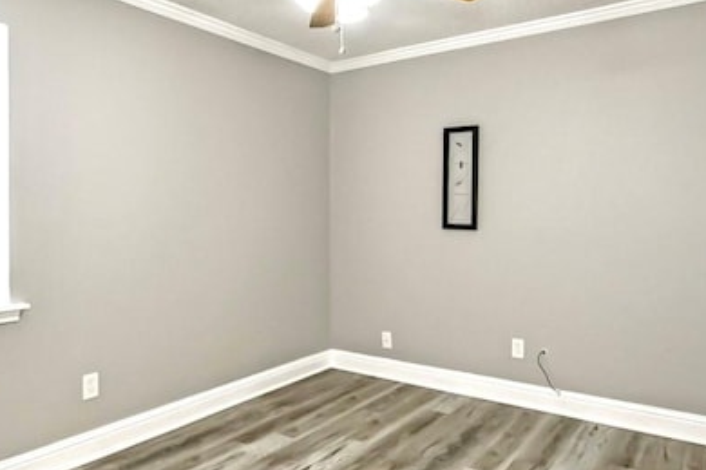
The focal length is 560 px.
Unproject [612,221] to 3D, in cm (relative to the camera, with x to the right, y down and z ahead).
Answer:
(154, -8, 327)

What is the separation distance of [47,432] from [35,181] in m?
1.20

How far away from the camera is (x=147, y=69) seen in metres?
3.12

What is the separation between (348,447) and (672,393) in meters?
1.83

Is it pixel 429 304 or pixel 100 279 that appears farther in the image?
pixel 429 304

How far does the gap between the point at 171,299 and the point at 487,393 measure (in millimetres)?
2127

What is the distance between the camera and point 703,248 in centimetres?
299

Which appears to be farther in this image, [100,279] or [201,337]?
[201,337]

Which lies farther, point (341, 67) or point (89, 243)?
point (341, 67)

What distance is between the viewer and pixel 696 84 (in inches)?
117

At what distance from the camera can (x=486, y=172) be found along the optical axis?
12.3 ft

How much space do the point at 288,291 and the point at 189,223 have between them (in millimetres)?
1024

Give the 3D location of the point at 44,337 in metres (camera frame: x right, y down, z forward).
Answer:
(-1.47, 0.48, 2.74)

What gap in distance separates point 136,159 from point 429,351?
234 cm

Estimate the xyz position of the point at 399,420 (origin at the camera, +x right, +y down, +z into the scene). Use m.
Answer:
(0.28, 1.12, 3.42)

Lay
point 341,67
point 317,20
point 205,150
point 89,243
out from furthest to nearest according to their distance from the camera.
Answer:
point 341,67 → point 205,150 → point 89,243 → point 317,20

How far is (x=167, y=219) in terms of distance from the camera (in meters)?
3.27

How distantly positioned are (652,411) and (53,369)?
3196mm

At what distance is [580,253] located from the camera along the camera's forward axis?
11.1ft

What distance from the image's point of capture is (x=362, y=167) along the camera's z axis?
14.1ft

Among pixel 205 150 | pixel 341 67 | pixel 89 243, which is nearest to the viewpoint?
pixel 89 243

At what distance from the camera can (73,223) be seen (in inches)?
111

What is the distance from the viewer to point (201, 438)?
317 cm
